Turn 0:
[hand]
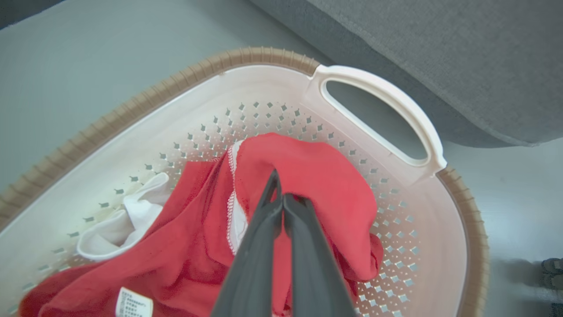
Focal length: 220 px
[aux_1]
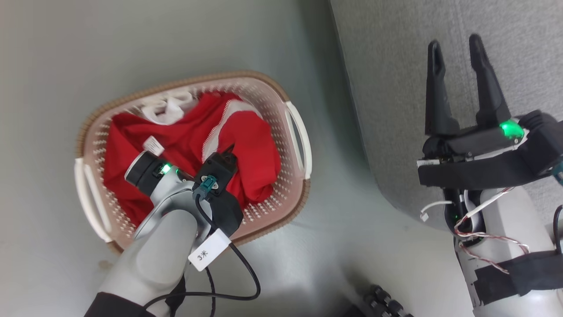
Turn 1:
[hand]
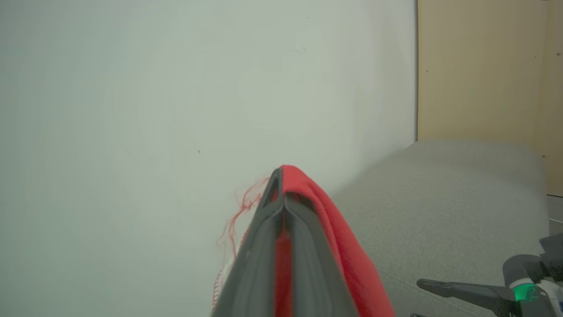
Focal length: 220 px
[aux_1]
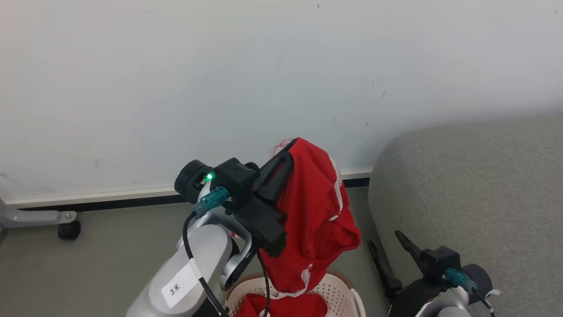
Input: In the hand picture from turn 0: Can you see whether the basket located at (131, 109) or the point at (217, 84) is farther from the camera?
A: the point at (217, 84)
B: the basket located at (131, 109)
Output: A
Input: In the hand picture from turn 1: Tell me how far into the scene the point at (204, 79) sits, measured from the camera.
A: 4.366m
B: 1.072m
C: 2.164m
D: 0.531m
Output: D
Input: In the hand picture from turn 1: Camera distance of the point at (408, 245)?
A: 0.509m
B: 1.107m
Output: A
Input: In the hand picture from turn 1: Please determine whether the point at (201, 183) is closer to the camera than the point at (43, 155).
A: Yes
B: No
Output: B
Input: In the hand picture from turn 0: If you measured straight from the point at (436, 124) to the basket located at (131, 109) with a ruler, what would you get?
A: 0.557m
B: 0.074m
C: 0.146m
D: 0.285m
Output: D
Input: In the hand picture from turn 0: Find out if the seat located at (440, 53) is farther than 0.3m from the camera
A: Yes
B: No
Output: B
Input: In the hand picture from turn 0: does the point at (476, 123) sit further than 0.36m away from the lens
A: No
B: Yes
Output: A
